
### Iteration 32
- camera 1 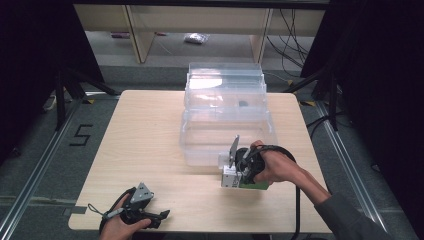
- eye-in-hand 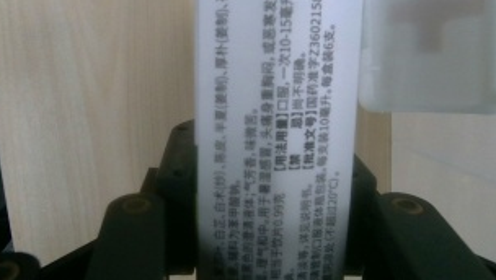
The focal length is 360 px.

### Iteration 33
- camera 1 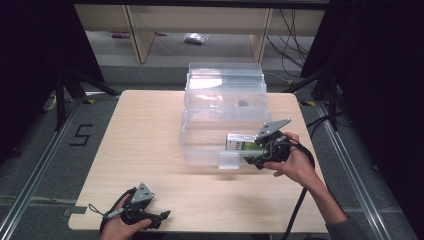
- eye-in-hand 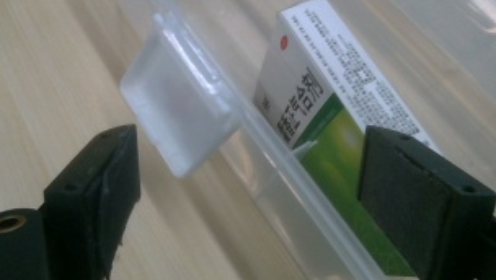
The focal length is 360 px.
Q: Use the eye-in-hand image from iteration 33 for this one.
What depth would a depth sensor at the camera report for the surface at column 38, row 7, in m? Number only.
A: 0.269
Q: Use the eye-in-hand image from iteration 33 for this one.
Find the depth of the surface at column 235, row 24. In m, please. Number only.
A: 0.291
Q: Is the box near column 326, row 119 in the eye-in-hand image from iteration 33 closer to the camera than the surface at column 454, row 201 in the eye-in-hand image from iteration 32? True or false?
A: true
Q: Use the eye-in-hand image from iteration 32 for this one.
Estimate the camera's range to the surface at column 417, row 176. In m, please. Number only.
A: 0.224
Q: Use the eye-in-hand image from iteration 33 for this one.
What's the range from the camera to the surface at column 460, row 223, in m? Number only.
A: 0.073
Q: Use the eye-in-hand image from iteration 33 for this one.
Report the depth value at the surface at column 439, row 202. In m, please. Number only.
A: 0.075
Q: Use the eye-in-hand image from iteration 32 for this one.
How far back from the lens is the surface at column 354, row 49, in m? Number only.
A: 0.064
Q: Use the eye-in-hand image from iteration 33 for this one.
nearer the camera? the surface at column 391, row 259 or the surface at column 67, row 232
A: surface at column 67, row 232
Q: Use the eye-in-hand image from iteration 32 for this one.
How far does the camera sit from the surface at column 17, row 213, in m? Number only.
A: 0.197
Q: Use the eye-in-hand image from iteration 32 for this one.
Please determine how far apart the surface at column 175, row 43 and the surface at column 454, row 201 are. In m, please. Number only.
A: 0.194
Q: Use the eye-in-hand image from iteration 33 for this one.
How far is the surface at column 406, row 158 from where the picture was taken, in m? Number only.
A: 0.085
